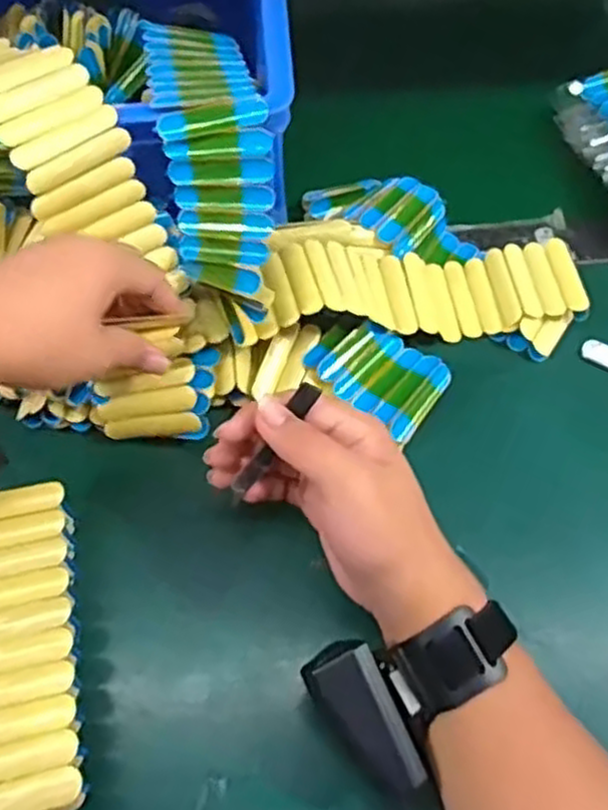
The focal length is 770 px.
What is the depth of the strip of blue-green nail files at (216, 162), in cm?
47.2
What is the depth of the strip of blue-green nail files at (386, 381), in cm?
49.6
